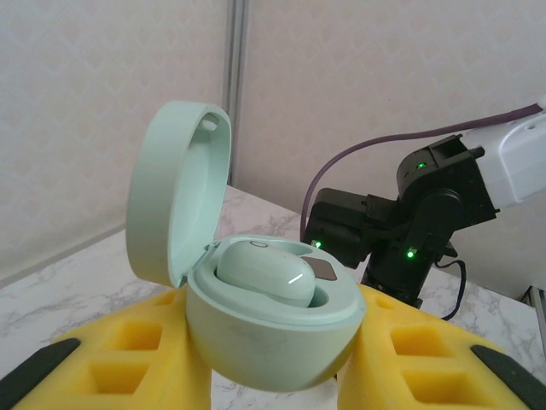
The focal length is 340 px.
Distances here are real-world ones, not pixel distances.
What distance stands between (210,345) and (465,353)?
0.050 metres

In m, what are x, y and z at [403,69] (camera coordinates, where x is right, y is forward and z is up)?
(0.250, 0.625, 0.254)

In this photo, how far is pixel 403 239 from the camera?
0.981 ft

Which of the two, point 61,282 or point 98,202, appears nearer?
point 61,282

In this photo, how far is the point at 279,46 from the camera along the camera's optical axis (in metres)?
0.731

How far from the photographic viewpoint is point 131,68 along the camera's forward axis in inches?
22.58

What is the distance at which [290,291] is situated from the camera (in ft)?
0.230

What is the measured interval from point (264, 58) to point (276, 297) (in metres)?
0.776

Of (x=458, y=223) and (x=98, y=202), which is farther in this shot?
(x=98, y=202)

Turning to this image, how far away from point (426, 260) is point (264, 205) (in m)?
0.517

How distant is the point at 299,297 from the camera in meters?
0.071

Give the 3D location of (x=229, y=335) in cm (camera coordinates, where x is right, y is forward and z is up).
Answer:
(-0.8, 6.6, -2.6)

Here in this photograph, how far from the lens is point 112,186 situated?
0.627 metres

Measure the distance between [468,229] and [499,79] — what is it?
11.12 inches

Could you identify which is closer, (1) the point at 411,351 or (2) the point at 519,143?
(1) the point at 411,351

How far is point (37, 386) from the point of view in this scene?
5.2cm

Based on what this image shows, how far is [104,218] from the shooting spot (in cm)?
64.0

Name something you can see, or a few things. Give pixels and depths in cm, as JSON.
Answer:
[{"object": "open mint charging case", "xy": [264, 350], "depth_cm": 6.4}]
